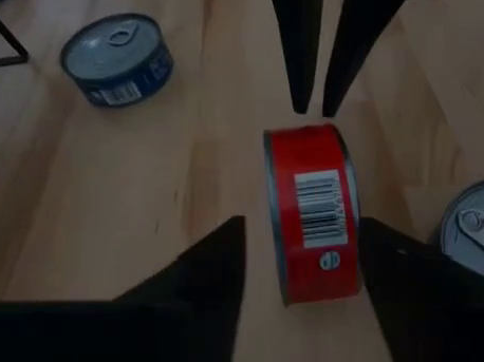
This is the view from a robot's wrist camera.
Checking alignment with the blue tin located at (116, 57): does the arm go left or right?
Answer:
Left, as far as I can tell.
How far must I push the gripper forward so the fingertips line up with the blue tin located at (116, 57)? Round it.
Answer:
0.19 m.
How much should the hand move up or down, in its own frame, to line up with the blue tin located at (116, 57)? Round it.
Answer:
Move the gripper 0.05 m up.
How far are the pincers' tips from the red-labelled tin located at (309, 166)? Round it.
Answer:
0.03 m from the fingertips.
